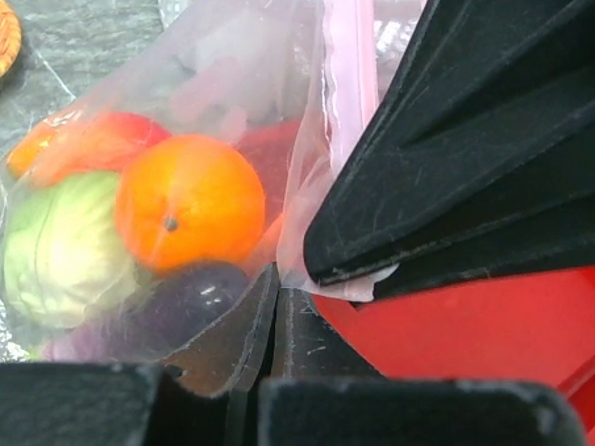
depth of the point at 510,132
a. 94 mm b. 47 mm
a
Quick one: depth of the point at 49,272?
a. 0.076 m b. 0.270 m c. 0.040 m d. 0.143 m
b
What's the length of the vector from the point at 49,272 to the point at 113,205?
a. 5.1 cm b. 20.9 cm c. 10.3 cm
a
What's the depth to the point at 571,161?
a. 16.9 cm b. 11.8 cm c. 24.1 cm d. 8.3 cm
d
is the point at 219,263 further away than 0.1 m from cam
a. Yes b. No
a
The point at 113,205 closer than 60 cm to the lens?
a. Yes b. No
a
